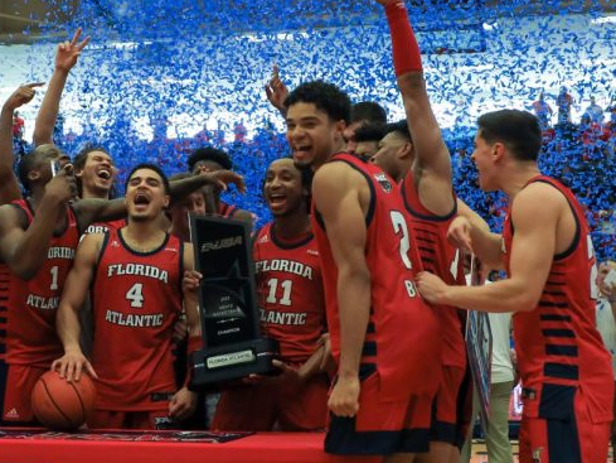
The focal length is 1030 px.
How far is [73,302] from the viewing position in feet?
14.4

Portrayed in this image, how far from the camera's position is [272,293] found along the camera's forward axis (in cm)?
439

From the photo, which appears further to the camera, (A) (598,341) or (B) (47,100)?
(B) (47,100)

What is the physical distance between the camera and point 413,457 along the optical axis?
12.6 feet

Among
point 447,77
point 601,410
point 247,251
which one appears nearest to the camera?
point 601,410

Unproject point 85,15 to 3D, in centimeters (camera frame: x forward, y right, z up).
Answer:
(1163, -256, 248)

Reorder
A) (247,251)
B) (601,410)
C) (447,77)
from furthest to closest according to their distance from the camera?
(447,77) > (247,251) > (601,410)

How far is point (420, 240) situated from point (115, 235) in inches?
55.6

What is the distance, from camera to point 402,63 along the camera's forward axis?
148 inches

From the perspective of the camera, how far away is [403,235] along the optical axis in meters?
3.57

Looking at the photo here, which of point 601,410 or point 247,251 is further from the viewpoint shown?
point 247,251

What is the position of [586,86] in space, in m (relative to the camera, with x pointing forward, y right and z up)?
(10.45, 2.73, 1.43)

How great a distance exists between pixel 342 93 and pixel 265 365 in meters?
1.08

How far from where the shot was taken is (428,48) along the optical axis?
1060 centimetres

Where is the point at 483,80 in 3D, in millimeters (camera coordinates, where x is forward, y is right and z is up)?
(10641, 1762, 1531)

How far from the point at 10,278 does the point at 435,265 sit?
76.4 inches

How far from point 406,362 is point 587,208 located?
24.1ft

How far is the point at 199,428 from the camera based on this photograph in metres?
4.60

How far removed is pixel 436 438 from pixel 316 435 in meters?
0.45

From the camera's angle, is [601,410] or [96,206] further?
[96,206]

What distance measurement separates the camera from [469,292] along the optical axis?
3407 mm

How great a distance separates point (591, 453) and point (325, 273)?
41.2 inches

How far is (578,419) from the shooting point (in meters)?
3.32
